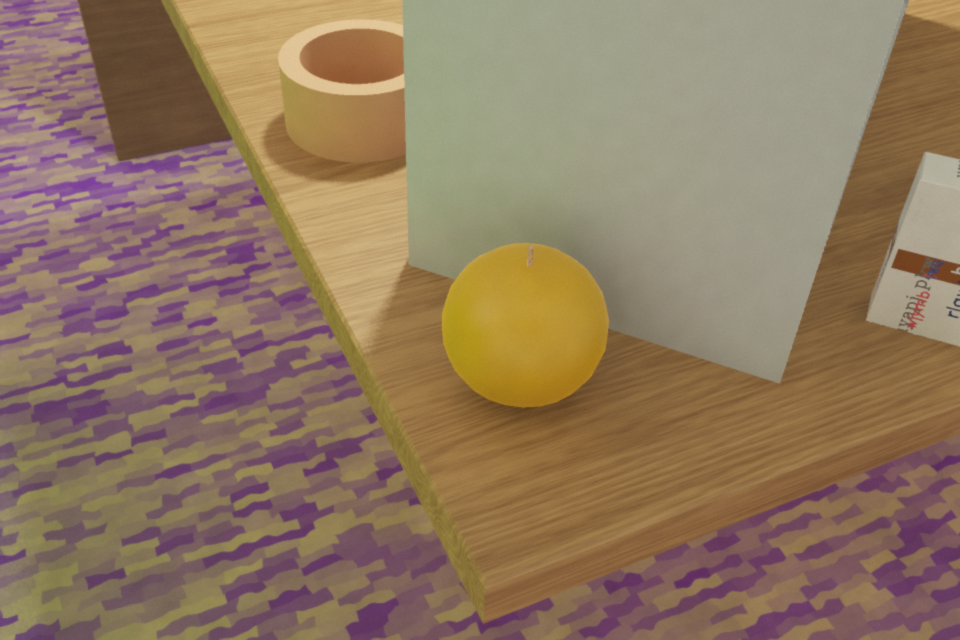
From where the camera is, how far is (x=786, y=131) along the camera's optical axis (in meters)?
0.420

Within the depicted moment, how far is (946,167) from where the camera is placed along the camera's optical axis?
0.488 metres

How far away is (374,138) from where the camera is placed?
2.070 feet

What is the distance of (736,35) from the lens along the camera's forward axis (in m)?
0.404

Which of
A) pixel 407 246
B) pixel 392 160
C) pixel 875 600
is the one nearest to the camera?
pixel 407 246

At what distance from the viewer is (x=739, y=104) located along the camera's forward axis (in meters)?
0.422

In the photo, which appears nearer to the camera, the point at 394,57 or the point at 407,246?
the point at 407,246

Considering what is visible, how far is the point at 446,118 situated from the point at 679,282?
139 millimetres

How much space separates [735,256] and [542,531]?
15.6cm

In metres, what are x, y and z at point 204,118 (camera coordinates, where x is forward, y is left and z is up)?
(1.928, 0.528, 0.386)

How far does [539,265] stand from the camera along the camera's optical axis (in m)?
0.452

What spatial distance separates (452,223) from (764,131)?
175 mm

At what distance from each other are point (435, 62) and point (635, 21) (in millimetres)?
102

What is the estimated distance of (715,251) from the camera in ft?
1.548

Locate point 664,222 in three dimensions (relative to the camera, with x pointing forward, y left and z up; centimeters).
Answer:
(47.4, -8.7, 4.6)

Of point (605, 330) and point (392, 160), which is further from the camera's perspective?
point (392, 160)

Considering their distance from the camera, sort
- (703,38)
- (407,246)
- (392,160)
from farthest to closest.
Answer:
1. (392,160)
2. (407,246)
3. (703,38)

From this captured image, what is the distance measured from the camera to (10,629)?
1180 millimetres

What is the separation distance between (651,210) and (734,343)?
83mm

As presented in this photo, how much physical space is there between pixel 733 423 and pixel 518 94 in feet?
0.611

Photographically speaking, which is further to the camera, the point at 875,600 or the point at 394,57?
the point at 875,600

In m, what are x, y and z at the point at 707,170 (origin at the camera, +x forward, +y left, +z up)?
(0.447, -0.101, 0.066)

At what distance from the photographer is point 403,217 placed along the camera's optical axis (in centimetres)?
59.8
